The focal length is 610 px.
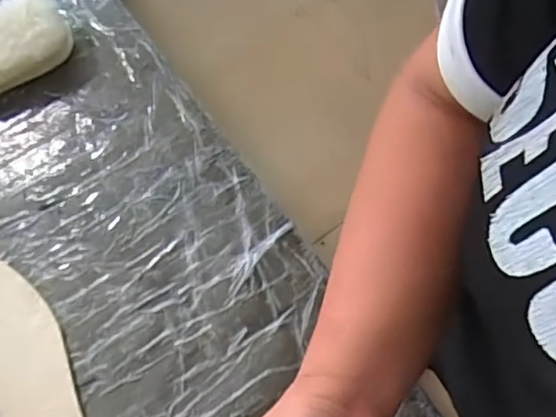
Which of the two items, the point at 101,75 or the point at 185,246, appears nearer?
the point at 185,246

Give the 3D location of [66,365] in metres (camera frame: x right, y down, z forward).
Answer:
(-0.185, 0.137, 0.517)

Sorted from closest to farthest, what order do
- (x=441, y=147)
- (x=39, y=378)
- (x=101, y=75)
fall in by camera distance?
(x=441, y=147)
(x=39, y=378)
(x=101, y=75)

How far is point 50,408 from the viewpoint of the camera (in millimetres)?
504

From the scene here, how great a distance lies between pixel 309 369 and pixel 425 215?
10.9 cm

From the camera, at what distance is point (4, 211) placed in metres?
0.570

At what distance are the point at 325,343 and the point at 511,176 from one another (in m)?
0.137

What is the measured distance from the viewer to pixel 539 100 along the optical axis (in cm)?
26.9

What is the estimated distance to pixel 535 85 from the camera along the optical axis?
0.271 metres

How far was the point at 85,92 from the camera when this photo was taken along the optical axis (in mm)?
609

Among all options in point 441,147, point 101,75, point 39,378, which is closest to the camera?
point 441,147

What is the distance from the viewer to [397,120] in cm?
36.2

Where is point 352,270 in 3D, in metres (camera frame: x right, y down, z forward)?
(0.042, 0.036, 0.345)

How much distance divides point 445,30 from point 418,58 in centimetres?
3.6

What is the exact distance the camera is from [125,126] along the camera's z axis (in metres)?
0.599

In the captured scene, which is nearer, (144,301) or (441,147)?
(441,147)

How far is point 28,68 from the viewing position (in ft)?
1.922

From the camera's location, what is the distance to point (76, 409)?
50.4 centimetres

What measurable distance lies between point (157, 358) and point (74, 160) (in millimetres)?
210

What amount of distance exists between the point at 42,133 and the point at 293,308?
0.988 ft

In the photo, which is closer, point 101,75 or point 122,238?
point 122,238

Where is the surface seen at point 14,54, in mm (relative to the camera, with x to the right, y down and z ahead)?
(-252, -147, 572)

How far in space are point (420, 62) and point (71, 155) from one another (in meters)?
0.357
